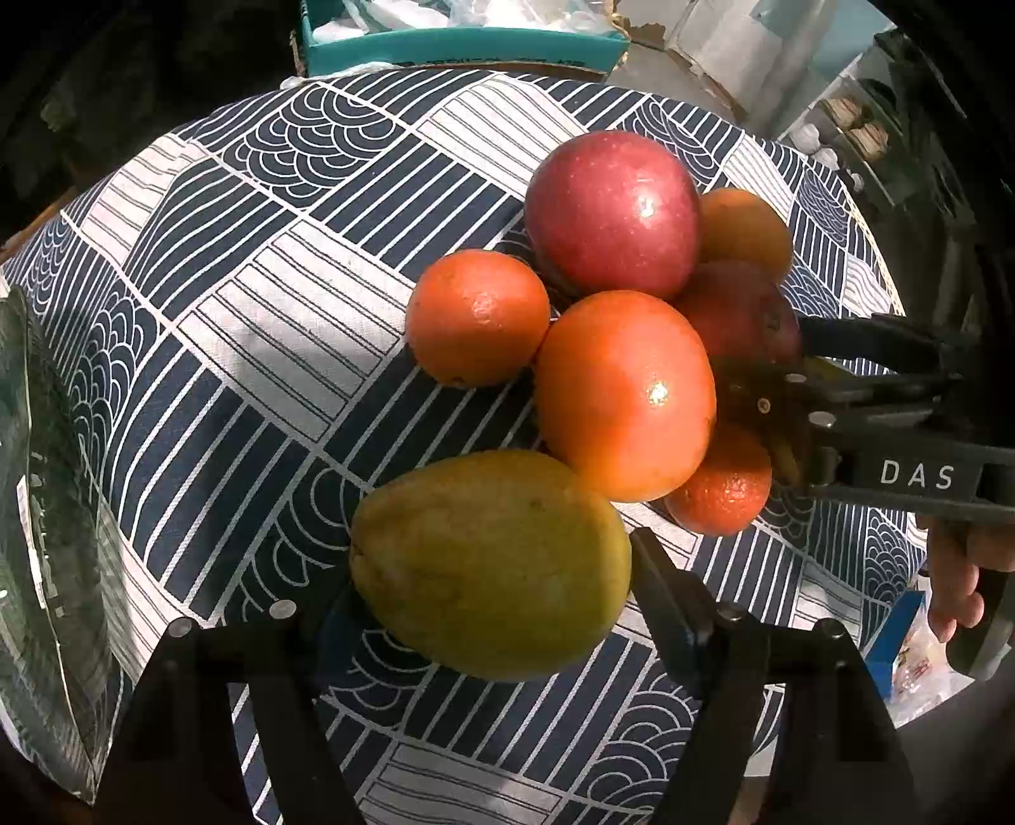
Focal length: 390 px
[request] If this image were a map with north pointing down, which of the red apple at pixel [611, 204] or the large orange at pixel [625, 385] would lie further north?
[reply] the large orange
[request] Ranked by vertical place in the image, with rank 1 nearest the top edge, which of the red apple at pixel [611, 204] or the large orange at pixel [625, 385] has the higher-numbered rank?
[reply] the large orange
